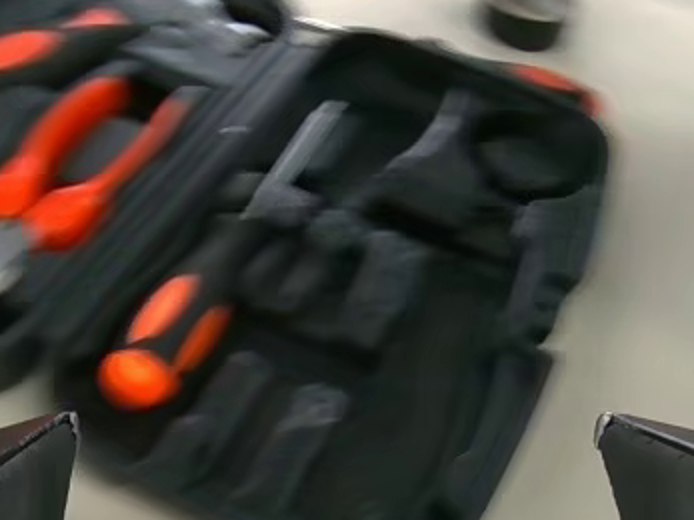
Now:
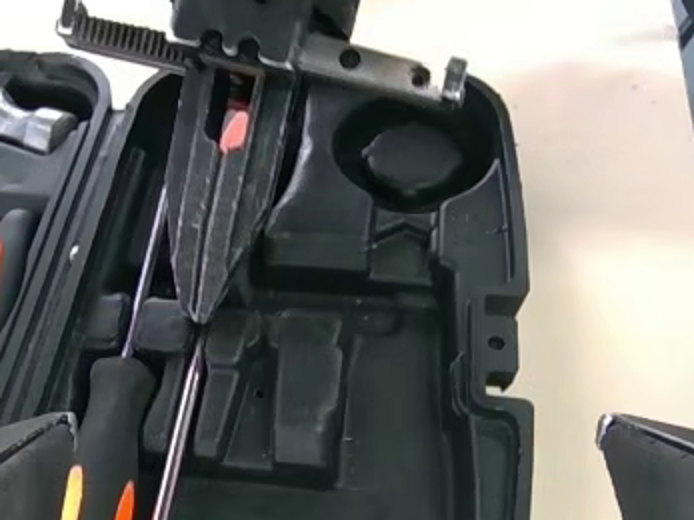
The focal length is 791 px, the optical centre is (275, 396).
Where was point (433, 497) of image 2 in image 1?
[449, 408]
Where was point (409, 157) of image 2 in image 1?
[516, 160]
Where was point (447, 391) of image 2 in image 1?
[489, 332]
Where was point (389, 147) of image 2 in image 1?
[503, 148]
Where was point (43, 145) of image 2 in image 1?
[226, 49]
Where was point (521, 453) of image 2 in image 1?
[535, 384]
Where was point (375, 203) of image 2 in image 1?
[478, 181]
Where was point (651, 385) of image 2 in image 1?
[652, 397]
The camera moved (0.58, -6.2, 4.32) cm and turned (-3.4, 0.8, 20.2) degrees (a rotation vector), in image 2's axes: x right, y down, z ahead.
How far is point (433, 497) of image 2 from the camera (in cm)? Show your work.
Match in image 1: (449, 408)
Lens distortion: small
Without the rotation = (449, 408) rotated by (3.4, -0.8, -20.2) degrees = (423, 303)
Disparity in y = 303 - 497 = -194 px
Pixels from centre = 303 - 396 = -93 px
Depth = (focal length * move down - pixels from centre * move ahead) / disparity = (791 * (-6.2) - (-93) * 4.32) / (-194) = (-4904.2 - (-401.76)) / (-194) = -4502.44 / (-194) = 23.2 cm
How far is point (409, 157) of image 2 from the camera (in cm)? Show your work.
Match in image 1: (516, 160)
Lens distortion: small
Without the rotation = (516, 160) rotated by (3.4, -0.8, -20.2) degrees = (403, 41)
Disparity in y = 41 - 157 = -116 px
Pixels from centre = 41 - 396 = -355 px
Depth = (focal length * move down - pixels from centre * move ahead) / disparity = (791 * (-6.2) - (-355) * 4.32) / (-116) = (-4904.2 - (-1533.6)) / (-116) = -3370.6 / (-116) = 29.1 cm
